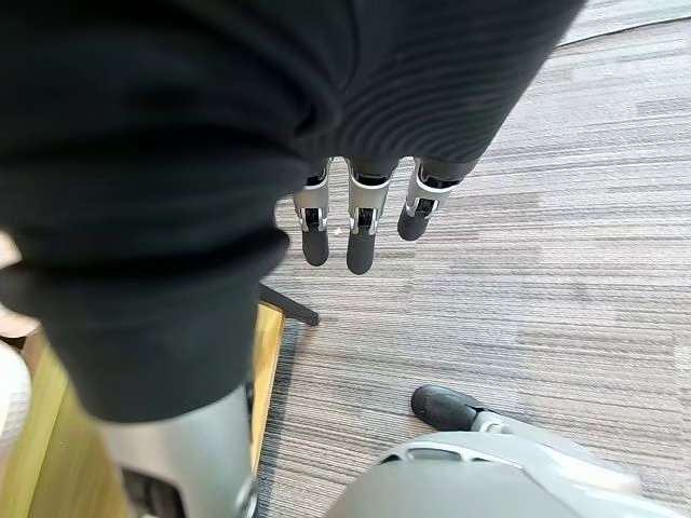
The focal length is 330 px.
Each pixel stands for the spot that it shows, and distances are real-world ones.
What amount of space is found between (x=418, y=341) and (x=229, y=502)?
0.546 meters

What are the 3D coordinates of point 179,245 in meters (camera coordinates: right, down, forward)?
(-0.023, -0.004, 0.048)

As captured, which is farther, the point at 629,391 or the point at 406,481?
the point at 629,391

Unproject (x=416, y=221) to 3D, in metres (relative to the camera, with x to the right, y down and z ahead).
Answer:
(0.037, -0.024, 0.153)

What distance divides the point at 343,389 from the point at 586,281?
0.442 m

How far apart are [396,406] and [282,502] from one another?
0.270 metres

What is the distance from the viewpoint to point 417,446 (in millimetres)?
188

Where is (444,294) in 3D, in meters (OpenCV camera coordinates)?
(0.194, 0.038, 0.588)

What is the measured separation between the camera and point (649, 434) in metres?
0.434

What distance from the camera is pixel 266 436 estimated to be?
626mm

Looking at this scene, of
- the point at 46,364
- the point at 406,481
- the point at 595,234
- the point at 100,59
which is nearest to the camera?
the point at 100,59

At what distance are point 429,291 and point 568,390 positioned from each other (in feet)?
0.824

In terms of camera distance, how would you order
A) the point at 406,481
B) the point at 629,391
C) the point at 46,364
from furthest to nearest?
the point at 629,391, the point at 46,364, the point at 406,481

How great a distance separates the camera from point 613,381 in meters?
0.467

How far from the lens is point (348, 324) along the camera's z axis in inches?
25.03

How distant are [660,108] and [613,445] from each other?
22.17 inches

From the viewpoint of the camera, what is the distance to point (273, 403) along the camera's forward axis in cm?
64.1

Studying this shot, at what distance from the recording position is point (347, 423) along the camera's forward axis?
0.582 meters

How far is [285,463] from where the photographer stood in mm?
599

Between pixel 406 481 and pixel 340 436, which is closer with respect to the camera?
pixel 406 481

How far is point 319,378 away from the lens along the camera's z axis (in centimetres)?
62.4

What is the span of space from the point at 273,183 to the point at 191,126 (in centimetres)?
1.5

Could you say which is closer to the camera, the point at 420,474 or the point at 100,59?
the point at 100,59
